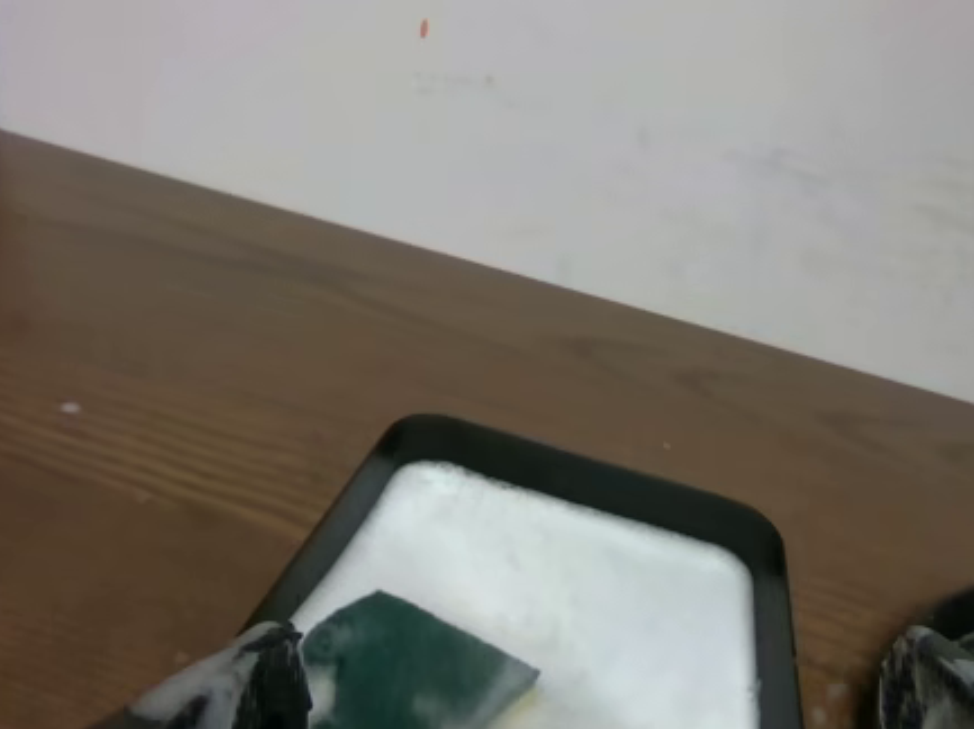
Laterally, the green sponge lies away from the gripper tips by 6.0cm left.
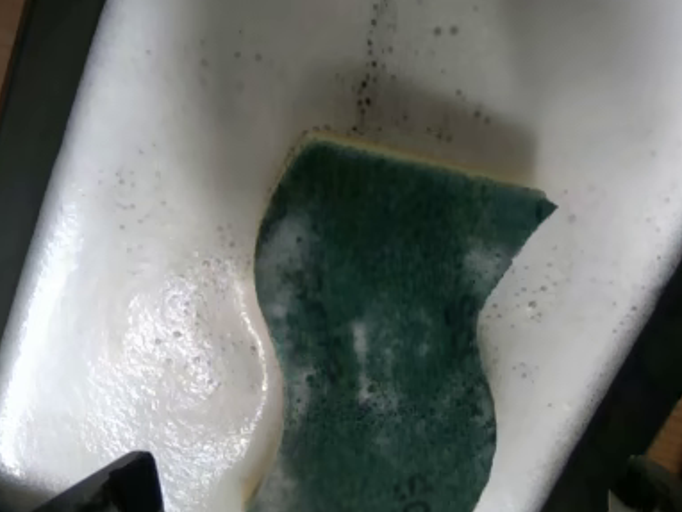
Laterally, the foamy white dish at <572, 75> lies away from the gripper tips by 5.4cm right.
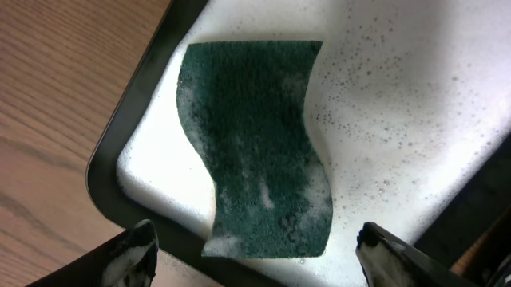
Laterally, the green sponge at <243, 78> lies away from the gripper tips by 0.6cm left.
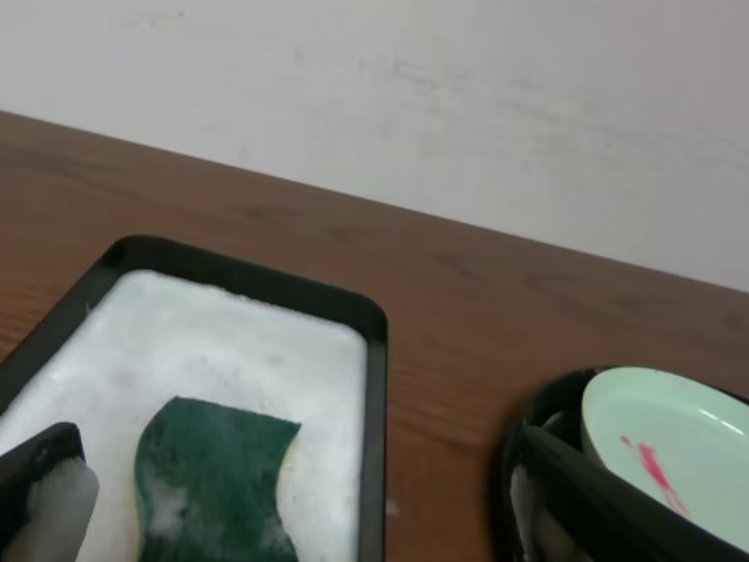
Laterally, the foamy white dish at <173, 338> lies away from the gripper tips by 7.4cm left.
